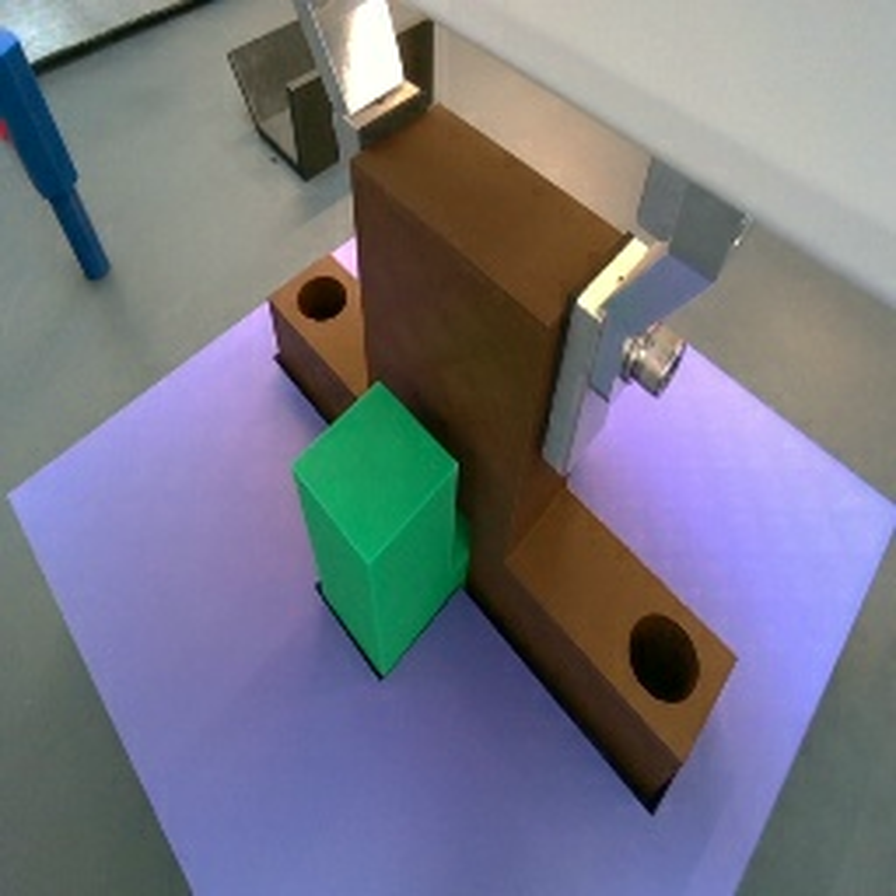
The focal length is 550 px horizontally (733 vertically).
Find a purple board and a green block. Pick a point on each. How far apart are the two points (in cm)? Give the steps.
Purple board: at (176, 596), depth: about 17.8 cm
Green block: at (379, 519), depth: about 13.1 cm
Difference in the image plane: about 7.5 cm
Depth difference = 17.8 - 13.1 = 4.7 cm
Straight-line distance = sqrt(difference in the image plane^2 + depth difference^2) = sqrt(7.5^2 + 4.7^2) = 8.9 cm
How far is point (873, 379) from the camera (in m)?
0.300
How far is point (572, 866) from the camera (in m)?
0.146
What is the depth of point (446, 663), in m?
0.171
